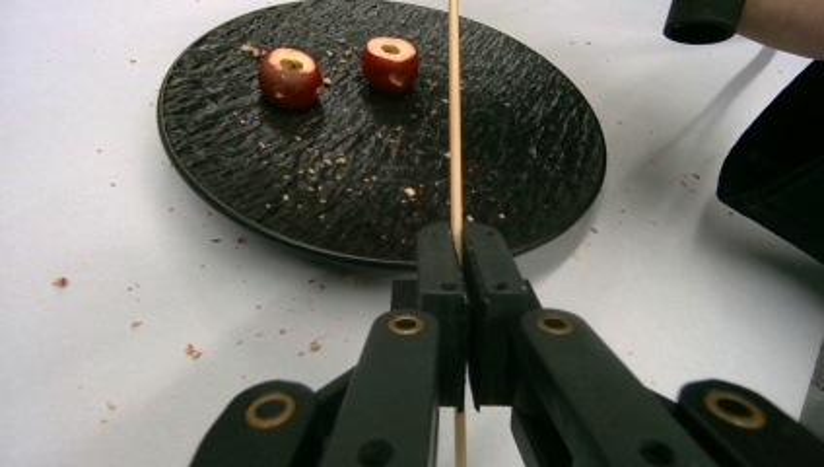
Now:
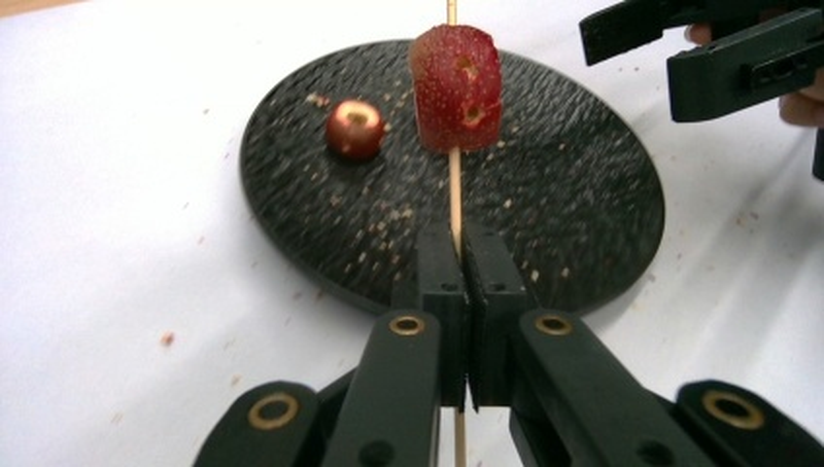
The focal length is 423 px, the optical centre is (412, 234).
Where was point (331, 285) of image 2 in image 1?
[246, 221]
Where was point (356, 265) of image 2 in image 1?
[278, 204]
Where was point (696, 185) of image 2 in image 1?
[642, 148]
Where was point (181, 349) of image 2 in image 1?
[78, 293]
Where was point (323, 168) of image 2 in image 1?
[254, 115]
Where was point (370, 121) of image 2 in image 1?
[305, 68]
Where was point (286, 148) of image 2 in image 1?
[214, 93]
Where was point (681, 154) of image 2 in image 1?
[628, 120]
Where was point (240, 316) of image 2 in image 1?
[149, 260]
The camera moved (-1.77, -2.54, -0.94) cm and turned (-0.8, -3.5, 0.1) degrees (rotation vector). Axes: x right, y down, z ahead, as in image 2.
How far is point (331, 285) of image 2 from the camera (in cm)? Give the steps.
Match in image 1: (246, 221)
Lens distortion: small
Corrected for the turn = (246, 221) rotated by (0.8, 3.5, -0.1) degrees = (275, 216)
Shift in y = 216 - 285 = -69 px
Pixels from centre = 216 - 234 = -18 px
Depth = (focal length × move down - pixels from centre × move ahead) / shift = (423 × (-2.54) - (-18) × (-0.94)) / (-69) = (-1074.42 - 16.92) / (-69) = -1091.34 / (-69) = 15.8 cm
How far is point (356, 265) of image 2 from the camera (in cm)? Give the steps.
Match in image 1: (278, 204)
Lens distortion: small
Corrected for the turn = (278, 204) rotated by (0.8, 3.5, -0.1) degrees = (306, 199)
Shift in y = 199 - 265 = -66 px
Pixels from centre = 199 - 234 = -35 px
Depth = (focal length × move down - pixels from centre × move ahead) / shift = (423 × (-2.54) - (-35) × (-0.94)) / (-66) = (-1074.42 - 32.9) / (-66) = -1107.32 / (-66) = 16.8 cm
